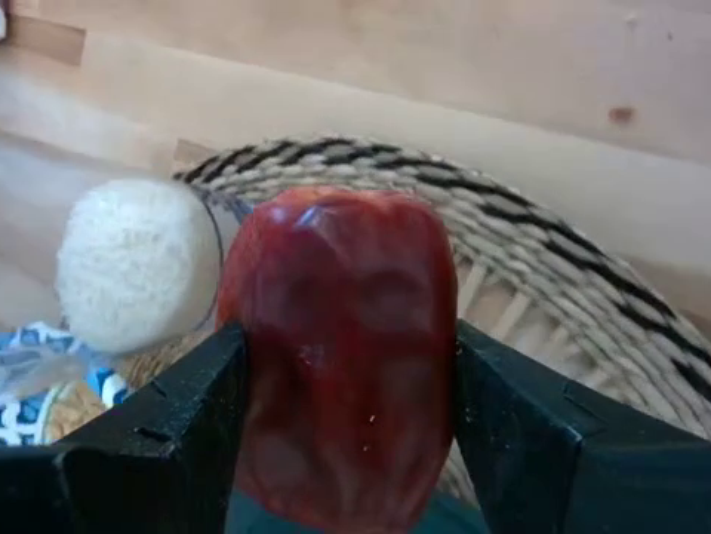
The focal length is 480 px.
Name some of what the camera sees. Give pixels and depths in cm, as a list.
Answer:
- small red fruit [342, 356]: 9.1 cm

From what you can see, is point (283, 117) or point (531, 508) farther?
point (283, 117)

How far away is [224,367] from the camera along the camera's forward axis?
0.079 m

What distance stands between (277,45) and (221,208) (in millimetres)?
86

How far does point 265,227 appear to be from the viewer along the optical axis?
98 millimetres

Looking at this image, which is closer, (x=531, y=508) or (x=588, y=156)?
(x=531, y=508)

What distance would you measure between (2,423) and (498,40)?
1.124ft

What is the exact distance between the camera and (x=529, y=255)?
0.177 meters

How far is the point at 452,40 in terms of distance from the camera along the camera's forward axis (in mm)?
190

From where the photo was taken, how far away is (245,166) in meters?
0.227

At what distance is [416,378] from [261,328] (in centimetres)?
3.2

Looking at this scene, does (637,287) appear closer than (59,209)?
Yes

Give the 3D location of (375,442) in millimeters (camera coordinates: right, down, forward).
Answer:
(4, 34, 93)

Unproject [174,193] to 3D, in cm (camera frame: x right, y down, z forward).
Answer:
(-6.8, -2.7, 17.5)

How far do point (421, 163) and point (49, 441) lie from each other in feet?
0.928

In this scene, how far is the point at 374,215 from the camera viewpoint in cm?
9.6

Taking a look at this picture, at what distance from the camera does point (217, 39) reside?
23.8cm

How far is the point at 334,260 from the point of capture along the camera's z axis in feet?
0.302
